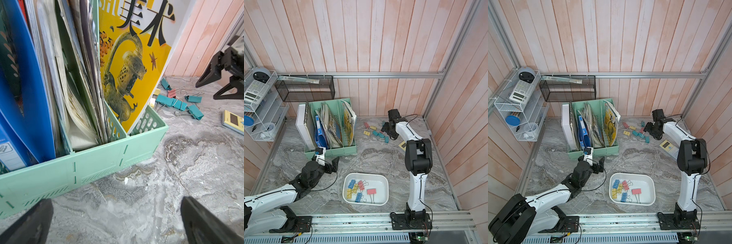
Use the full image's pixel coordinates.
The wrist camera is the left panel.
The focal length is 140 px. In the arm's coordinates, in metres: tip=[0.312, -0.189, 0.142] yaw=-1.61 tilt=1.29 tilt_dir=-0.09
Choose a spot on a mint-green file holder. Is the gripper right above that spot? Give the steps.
Mint-green file holder: at (72, 173)
Spot straight below the gripper: (99, 239)
Error right in the picture ≈ -0.046 m
Error up in the picture ≈ 0.058 m
Picture right, in the arm's axes = (cos(yaw), sin(yaw)) = (cos(-1.61), sin(-1.61)) = (-0.039, -0.999)
Picture up, in the arm's axes = (-sin(yaw), cos(yaw)) = (0.999, -0.039)
Move = error right × picture right + error up × picture up = -0.046 × (-0.039, -0.999) + 0.058 × (0.999, -0.039) = (0.060, 0.044) m
New position = tip + move = (0.312, -0.189) + (0.060, 0.044) = (0.372, -0.145) m
Distance to move = √(0.060² + 0.044²) = 0.074 m
Lined up (within 0.02 m)? 0.074 ≥ 0.02, so no
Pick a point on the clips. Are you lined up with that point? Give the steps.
Clips: at (178, 103)
Spot straight below the gripper: (99, 239)
Error right in the picture ≈ 0.216 m
Error up in the picture ≈ 0.322 m
Picture right, in the arm's axes = (cos(yaw), sin(yaw)) = (cos(-1.61), sin(-1.61)) = (-0.039, -0.999)
Picture up, in the arm's axes = (-sin(yaw), cos(yaw)) = (0.999, -0.039)
Move = error right × picture right + error up × picture up = 0.216 × (-0.039, -0.999) + 0.322 × (0.999, -0.039) = (0.313, -0.228) m
New position = tip + move = (0.312, -0.189) + (0.313, -0.228) = (0.625, -0.417) m
Distance to move = √(0.313² + (-0.228)²) = 0.387 m
Lined up (within 0.02 m)? 0.387 ≥ 0.02, so no
